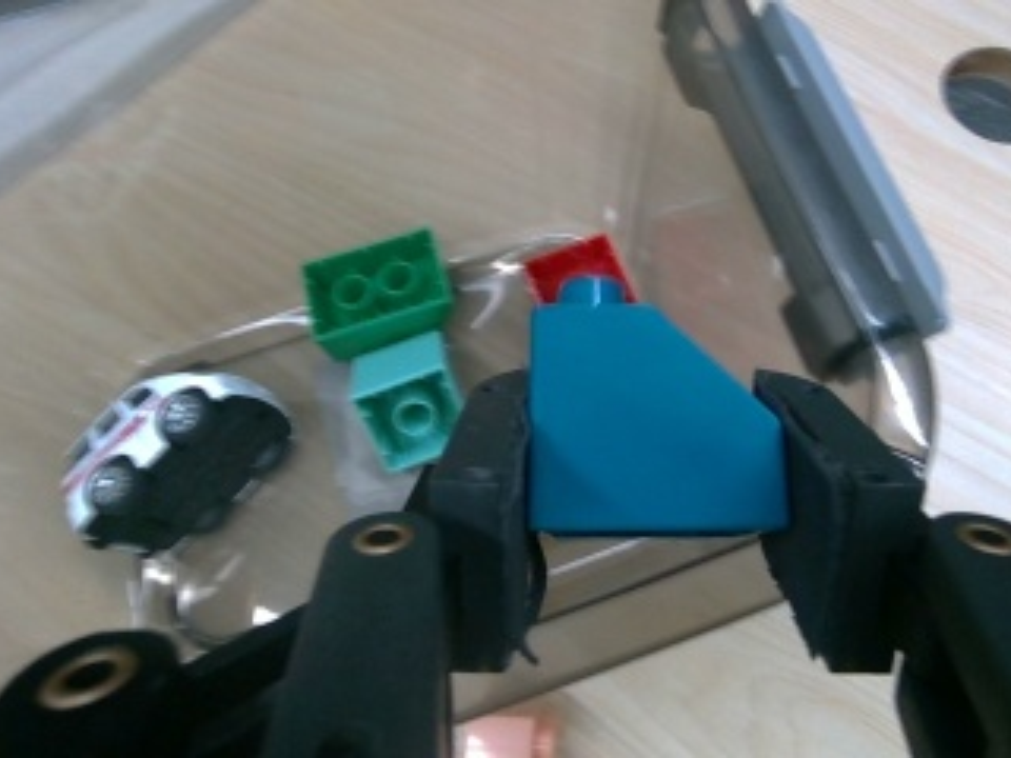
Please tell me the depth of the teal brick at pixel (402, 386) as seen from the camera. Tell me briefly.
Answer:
The camera sees the teal brick at pixel (402, 386) at a depth of 8.8 in.
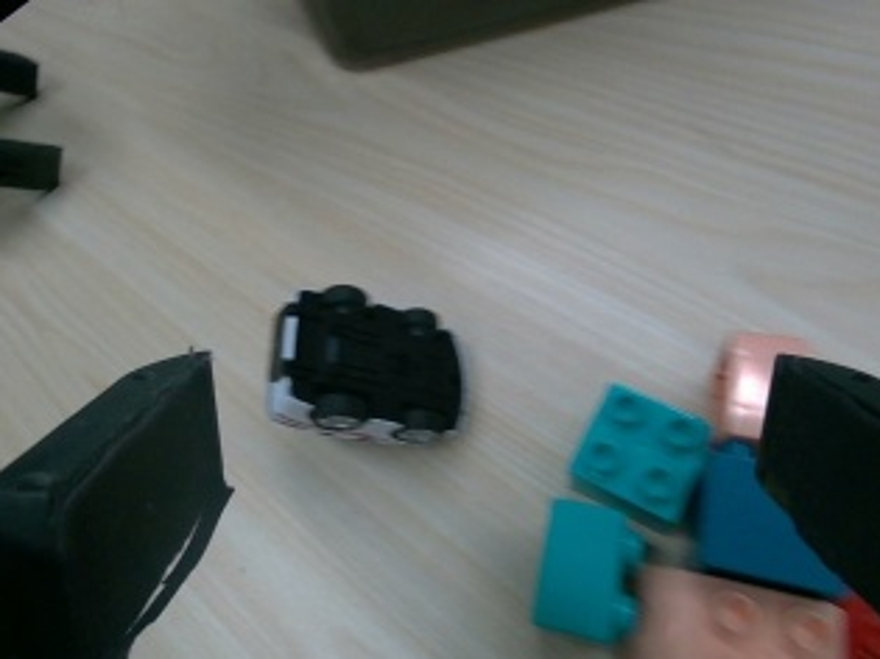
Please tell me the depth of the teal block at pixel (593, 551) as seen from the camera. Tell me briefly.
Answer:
The camera sees the teal block at pixel (593, 551) at a depth of 6.0 in.
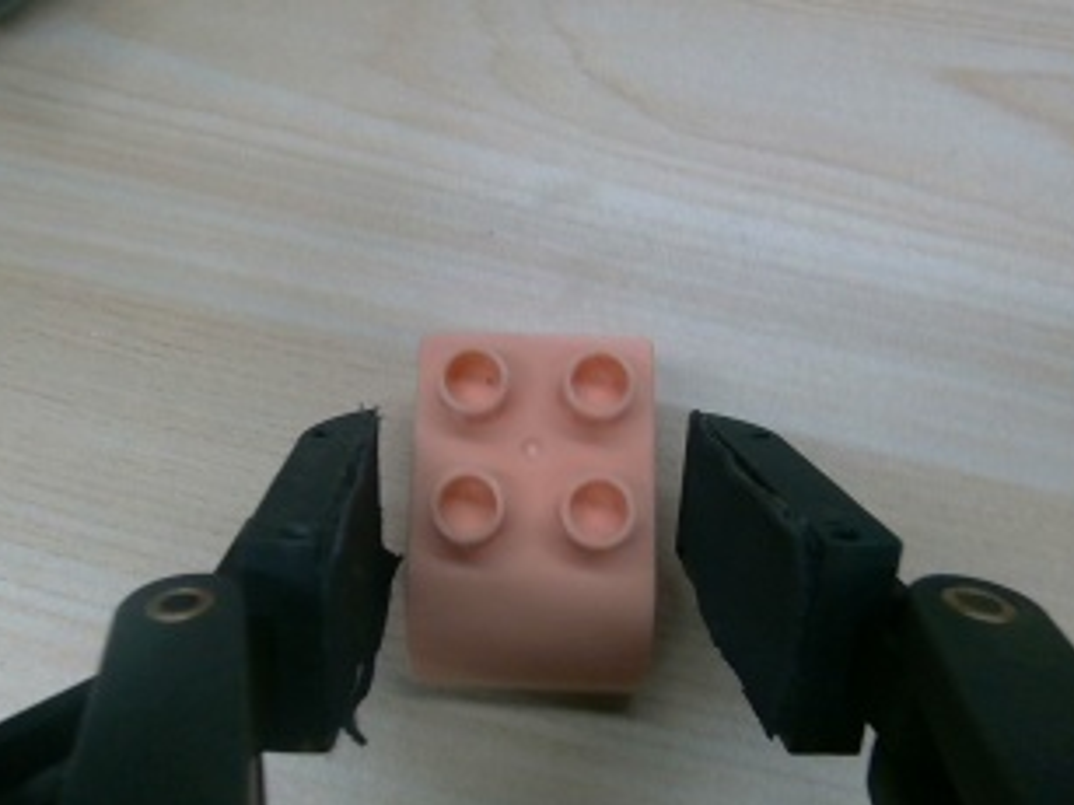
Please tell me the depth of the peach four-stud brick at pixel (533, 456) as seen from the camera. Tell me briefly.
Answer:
The camera sees the peach four-stud brick at pixel (533, 456) at a depth of 3.5 in.
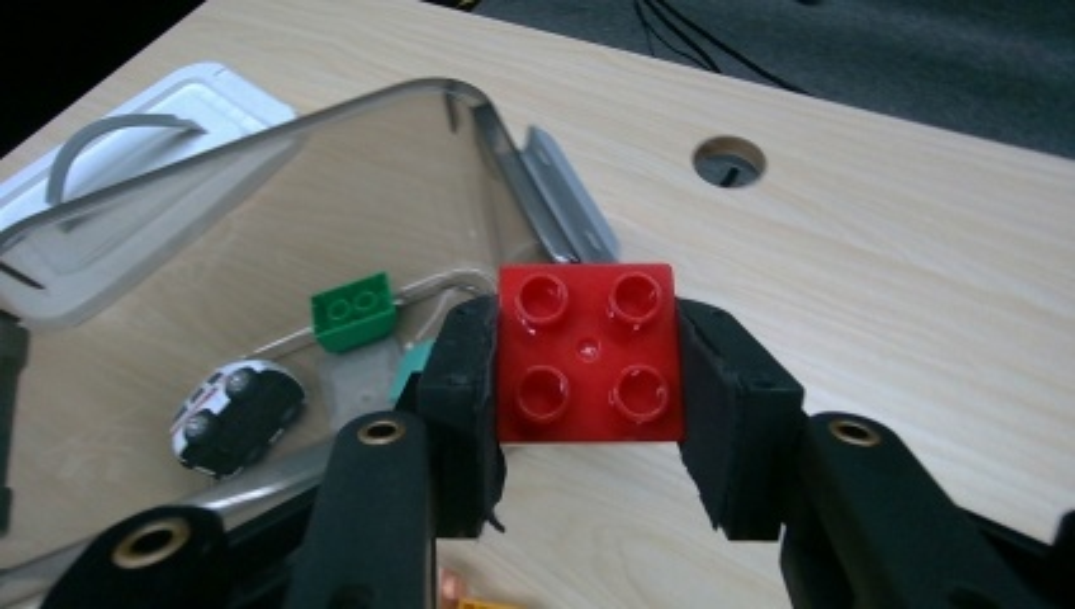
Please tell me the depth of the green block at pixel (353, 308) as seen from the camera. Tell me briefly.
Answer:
The camera sees the green block at pixel (353, 308) at a depth of 12.9 in.
